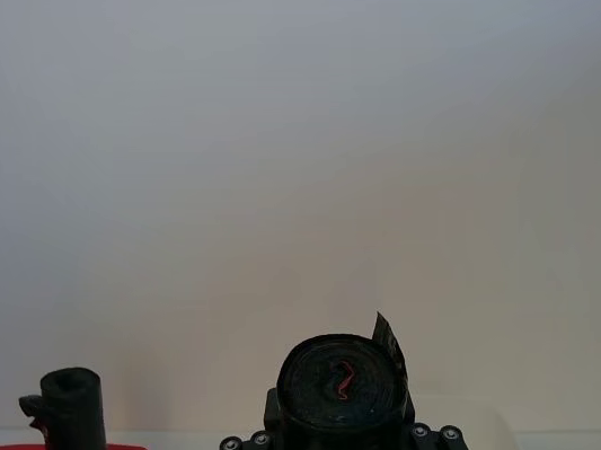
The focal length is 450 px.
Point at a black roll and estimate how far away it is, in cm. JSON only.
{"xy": [343, 381], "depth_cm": 14.1}
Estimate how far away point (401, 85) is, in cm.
34.3
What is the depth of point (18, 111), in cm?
36.8
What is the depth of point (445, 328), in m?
0.44
